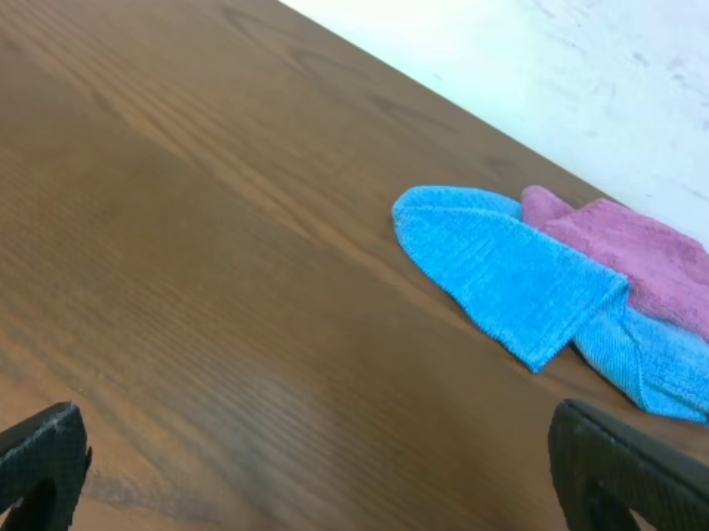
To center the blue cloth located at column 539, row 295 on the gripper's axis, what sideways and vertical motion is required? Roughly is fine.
Move 16 centimeters to the right and 9 centimeters down.
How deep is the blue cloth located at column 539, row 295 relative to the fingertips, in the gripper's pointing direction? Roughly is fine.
23 centimeters in the pointing direction.
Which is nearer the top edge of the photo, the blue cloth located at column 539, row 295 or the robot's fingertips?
The blue cloth located at column 539, row 295 is nearer the top of the photo than the robot's fingertips.
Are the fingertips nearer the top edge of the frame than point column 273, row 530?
Yes.
